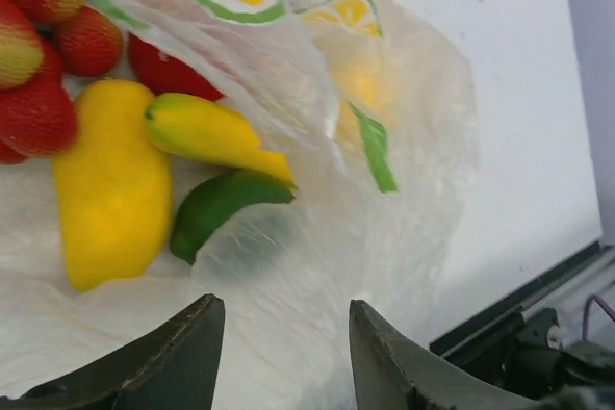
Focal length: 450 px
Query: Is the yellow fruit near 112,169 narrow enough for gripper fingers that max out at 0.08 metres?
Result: yes
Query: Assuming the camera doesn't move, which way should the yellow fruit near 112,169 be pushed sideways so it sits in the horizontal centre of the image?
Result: right
